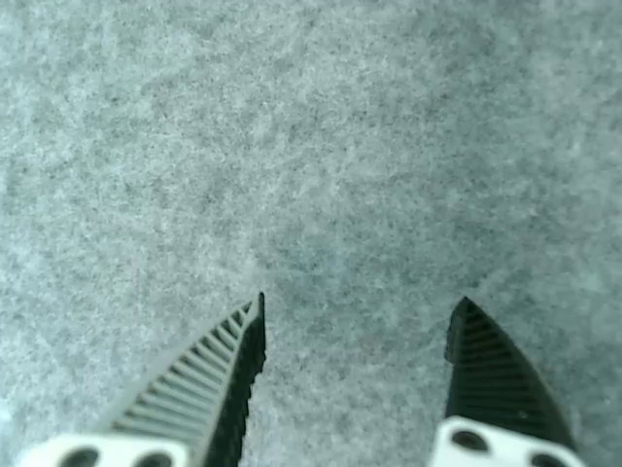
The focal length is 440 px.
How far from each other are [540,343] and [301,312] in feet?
0.249

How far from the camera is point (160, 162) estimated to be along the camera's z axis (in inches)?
5.89

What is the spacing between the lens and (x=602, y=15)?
0.466 feet

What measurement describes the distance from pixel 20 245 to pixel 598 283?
0.627 feet

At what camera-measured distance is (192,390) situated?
3.39 inches

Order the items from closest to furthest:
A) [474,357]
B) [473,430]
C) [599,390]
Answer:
[473,430] → [474,357] → [599,390]

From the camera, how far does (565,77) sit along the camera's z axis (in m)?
0.142

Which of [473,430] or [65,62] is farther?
[65,62]

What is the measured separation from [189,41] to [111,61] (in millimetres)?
28

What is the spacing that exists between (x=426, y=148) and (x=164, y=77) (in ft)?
0.301

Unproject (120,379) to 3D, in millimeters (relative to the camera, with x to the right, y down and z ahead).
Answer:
(-64, 49, 148)

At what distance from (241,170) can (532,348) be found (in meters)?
0.110

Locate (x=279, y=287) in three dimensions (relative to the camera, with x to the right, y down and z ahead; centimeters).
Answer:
(-1.0, 1.8, 14.5)

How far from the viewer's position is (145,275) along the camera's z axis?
14.9 centimetres

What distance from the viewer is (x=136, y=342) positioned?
0.148 metres

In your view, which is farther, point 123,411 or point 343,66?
point 343,66

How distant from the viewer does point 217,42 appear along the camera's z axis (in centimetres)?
15.0

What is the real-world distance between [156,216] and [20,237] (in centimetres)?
4.9

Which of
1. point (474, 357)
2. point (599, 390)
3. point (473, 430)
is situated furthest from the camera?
point (599, 390)

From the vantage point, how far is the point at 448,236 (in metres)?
0.142

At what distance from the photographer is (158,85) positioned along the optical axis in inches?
5.95

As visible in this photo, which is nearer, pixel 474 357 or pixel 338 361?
pixel 474 357

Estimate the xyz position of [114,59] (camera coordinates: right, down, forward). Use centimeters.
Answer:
(-6.8, -6.1, 15.3)
